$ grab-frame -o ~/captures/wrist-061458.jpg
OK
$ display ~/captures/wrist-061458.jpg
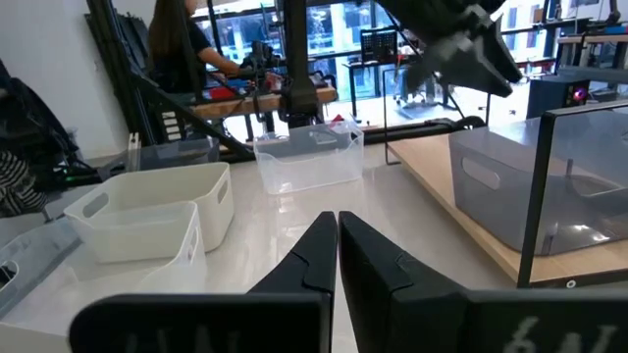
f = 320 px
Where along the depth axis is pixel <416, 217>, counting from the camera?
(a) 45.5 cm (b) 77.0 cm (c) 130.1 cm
(a)
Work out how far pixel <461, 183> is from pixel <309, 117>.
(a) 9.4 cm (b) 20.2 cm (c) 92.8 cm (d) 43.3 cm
(d)
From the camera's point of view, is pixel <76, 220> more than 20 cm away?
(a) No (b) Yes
(b)
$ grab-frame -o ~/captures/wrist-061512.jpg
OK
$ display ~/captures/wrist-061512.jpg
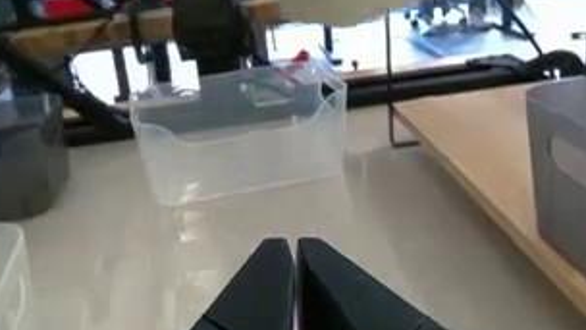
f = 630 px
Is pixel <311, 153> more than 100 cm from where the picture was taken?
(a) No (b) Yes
(a)
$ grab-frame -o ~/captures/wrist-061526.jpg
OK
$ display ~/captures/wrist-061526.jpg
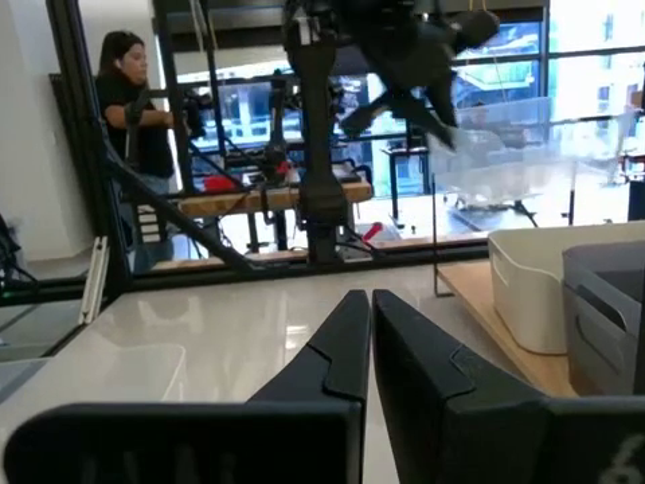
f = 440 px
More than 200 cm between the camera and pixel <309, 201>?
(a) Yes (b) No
(b)
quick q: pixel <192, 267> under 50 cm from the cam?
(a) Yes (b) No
(b)
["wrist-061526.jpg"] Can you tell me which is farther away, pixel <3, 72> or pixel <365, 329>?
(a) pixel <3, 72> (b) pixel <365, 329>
(a)
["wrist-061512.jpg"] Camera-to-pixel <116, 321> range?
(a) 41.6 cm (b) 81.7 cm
(a)
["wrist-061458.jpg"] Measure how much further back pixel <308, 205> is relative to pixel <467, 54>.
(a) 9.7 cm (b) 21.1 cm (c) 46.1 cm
(b)
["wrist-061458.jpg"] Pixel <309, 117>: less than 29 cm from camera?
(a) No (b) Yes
(a)
